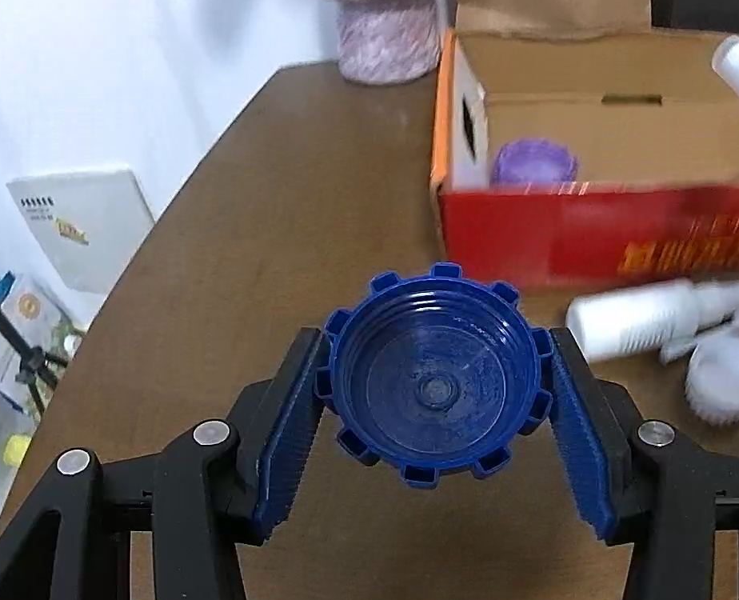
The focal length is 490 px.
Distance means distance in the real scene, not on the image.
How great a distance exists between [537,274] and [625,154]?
6.22 inches

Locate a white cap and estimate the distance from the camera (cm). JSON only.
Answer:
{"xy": [728, 383], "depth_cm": 16.8}

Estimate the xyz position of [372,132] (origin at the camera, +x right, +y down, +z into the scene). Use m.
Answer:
(0.001, -0.137, 0.390)

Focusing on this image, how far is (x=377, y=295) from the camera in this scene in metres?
0.118

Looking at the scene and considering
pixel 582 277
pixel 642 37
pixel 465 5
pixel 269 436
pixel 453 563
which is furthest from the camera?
pixel 465 5

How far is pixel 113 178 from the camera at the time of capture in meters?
0.768

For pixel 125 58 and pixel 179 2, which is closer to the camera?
pixel 179 2

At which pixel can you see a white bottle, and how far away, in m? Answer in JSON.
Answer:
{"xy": [637, 318], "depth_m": 0.192}

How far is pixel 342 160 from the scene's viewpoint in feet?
1.199

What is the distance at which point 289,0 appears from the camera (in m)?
0.501

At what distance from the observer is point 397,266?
27.8 cm

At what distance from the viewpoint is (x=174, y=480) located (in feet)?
0.227

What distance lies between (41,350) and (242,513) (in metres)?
0.769

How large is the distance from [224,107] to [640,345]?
615 millimetres

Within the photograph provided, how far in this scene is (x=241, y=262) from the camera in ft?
0.997

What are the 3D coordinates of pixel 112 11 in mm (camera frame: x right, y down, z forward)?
(-383, -380, 542)

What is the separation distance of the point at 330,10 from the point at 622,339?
494 millimetres

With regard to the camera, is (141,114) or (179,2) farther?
(141,114)

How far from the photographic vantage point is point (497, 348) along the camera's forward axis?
0.114m
